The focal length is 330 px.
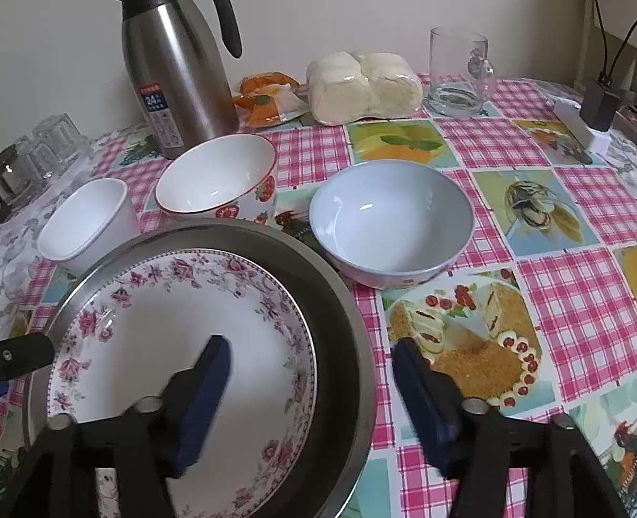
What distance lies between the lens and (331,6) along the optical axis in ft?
1.38

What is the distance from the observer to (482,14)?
1.363 ft

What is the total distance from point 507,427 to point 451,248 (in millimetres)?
159

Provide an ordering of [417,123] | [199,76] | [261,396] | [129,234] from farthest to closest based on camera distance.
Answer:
[417,123], [199,76], [129,234], [261,396]

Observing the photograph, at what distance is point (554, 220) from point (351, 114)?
26.9cm

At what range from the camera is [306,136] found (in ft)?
1.26

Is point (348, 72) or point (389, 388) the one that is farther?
point (348, 72)

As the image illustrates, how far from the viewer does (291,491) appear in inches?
4.37

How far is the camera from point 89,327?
0.18m

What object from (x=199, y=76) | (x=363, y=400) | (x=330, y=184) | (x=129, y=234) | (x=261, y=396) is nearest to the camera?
(x=363, y=400)

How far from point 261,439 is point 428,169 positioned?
220 millimetres

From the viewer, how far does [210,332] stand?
19.8cm

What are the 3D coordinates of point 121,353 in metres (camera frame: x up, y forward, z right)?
(-0.066, 0.189, -0.136)

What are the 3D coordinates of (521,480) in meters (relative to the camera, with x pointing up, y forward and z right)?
(-0.135, 0.135, 0.125)

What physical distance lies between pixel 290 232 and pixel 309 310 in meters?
0.13

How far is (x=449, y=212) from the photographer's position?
22.8 cm

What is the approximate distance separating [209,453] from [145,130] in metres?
0.55

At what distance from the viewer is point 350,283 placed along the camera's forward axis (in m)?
0.25

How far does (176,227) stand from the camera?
22.0cm

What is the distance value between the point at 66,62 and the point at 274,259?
0.65 meters

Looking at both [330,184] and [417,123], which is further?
[417,123]

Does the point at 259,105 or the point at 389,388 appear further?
the point at 259,105

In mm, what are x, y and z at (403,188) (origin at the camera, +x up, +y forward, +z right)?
(57, 254, 69)
